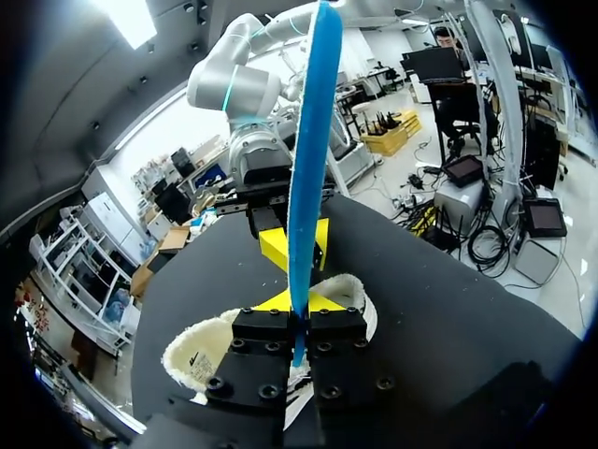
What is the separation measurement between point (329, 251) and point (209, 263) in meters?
0.313

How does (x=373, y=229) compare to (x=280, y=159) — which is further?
(x=373, y=229)

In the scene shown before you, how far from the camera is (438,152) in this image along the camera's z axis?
1596mm

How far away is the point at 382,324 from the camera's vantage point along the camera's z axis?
0.574 feet

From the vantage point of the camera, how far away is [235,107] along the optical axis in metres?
0.273

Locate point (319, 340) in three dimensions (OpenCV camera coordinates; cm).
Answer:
(0.8, 5.1, 7.2)

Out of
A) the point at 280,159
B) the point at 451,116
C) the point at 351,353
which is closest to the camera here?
the point at 351,353

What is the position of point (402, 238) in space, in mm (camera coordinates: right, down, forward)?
(138, 27, 244)

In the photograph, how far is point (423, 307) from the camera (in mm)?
163

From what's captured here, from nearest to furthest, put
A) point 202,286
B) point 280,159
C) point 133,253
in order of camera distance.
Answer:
point 280,159 → point 202,286 → point 133,253

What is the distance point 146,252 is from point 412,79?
610.8cm

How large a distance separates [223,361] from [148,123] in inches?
204.06

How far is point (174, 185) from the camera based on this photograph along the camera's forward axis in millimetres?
2955

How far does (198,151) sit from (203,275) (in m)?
4.430

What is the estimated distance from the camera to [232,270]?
14.74 inches

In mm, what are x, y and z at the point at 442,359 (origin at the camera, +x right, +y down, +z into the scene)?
(131, 130, 111)

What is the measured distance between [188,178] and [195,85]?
4163 millimetres

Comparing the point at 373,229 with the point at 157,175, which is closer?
the point at 373,229

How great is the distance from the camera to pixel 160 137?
3.422 meters

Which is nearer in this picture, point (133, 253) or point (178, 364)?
point (178, 364)

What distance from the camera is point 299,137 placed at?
0.054 m

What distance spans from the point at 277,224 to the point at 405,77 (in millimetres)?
6948

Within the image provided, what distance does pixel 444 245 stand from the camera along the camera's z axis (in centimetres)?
81.5
